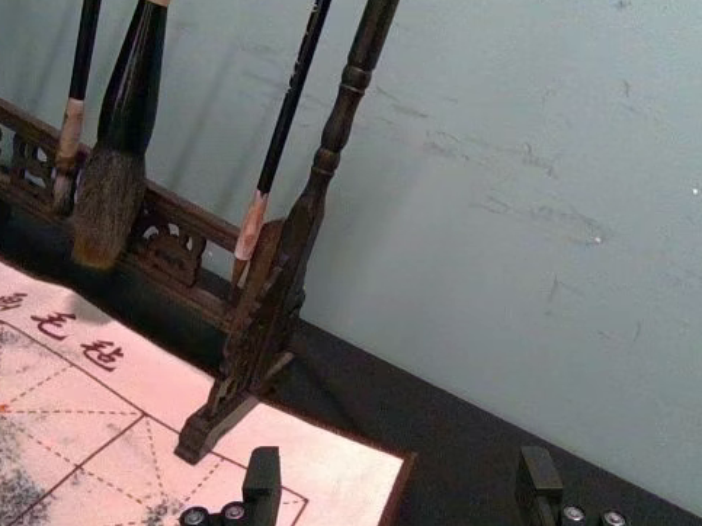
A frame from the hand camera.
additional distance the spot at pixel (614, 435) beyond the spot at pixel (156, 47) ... 12.6 cm
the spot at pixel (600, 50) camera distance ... 33.8 cm
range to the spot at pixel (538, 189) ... 37.2 cm
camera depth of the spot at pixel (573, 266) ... 37.9 cm
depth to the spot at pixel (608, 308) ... 37.9 cm
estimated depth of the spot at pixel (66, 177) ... 32.9 cm
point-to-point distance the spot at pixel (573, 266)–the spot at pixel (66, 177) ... 31.8 cm
